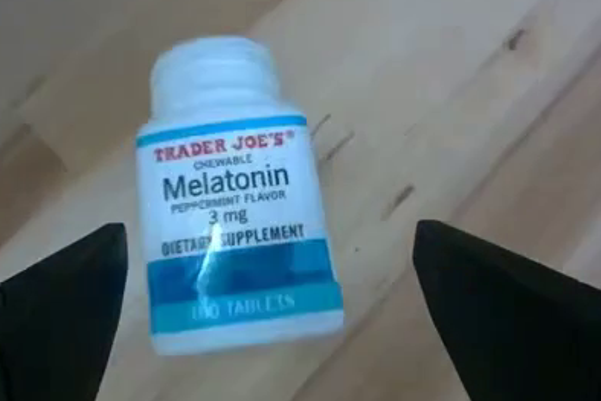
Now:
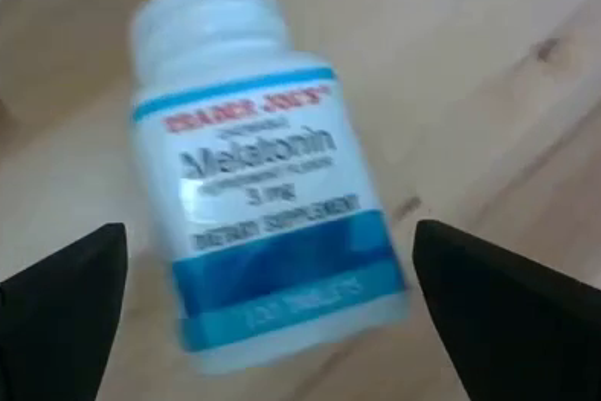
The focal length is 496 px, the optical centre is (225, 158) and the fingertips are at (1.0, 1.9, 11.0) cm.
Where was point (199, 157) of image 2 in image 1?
[175, 183]
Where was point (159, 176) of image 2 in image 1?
[145, 195]
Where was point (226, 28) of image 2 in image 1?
[215, 81]
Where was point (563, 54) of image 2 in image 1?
[531, 40]
